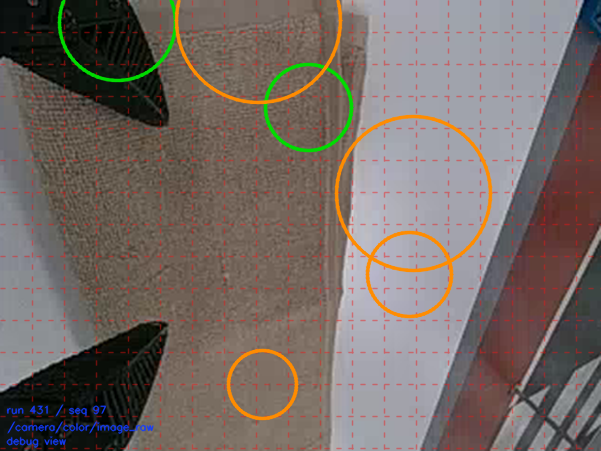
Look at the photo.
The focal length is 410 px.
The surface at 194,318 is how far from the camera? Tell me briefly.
Looks like 10.9 inches.
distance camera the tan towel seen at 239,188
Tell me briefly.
Somewhere near 9.8 inches.
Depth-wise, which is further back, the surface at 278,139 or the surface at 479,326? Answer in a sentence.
I'd go with the surface at 479,326.
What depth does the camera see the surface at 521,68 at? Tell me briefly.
Close to 12.0 inches.
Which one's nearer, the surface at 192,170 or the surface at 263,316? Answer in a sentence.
Pretty sure it's the surface at 192,170.
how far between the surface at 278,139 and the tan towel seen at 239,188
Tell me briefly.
1.5 inches
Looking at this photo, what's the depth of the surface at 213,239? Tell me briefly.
10.1 inches, roughly.
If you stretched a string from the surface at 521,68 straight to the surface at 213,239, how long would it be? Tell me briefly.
Roughly 10.4 inches in a straight line.
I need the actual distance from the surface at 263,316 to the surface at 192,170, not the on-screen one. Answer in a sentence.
I'd say 5.1 inches.
